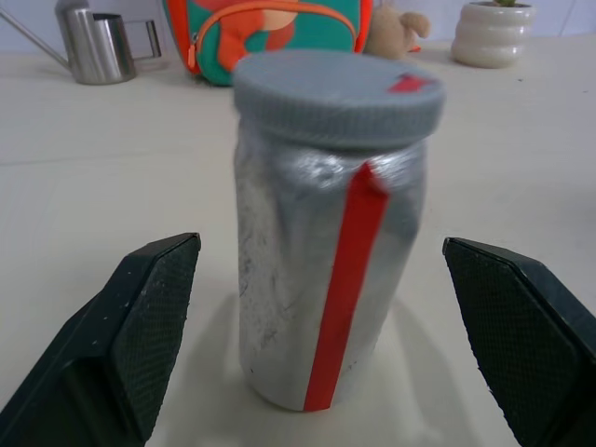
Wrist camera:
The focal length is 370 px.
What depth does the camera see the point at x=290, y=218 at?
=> That's 7.4 cm.
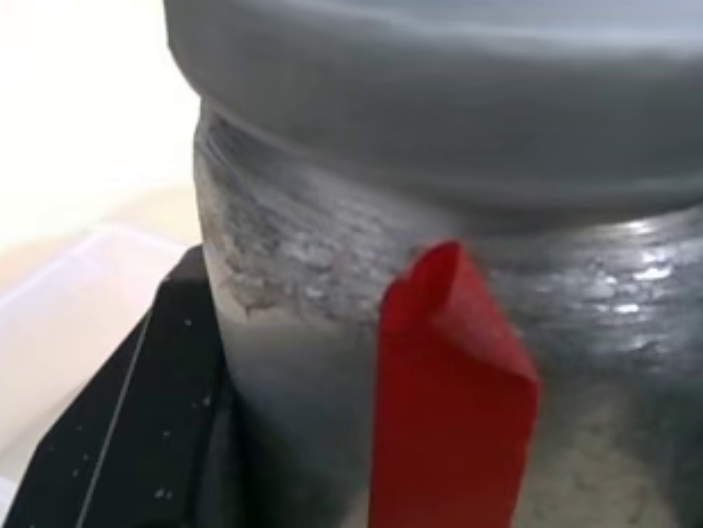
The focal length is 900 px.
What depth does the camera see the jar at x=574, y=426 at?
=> That's 5.7 cm.
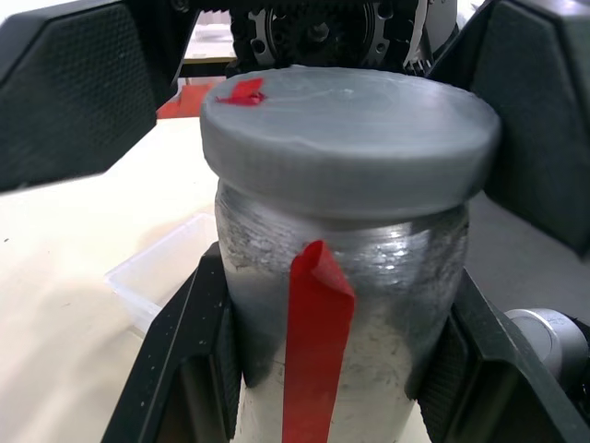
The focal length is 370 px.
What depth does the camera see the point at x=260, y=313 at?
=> That's 6.1 cm.
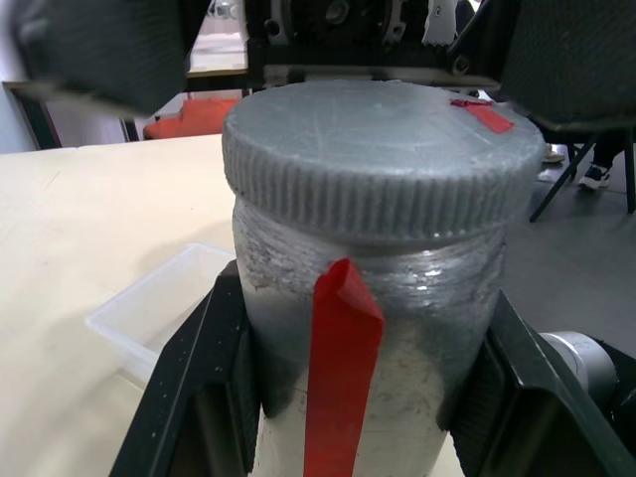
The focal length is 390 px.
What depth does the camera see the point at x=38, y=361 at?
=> That's 26.6 cm.
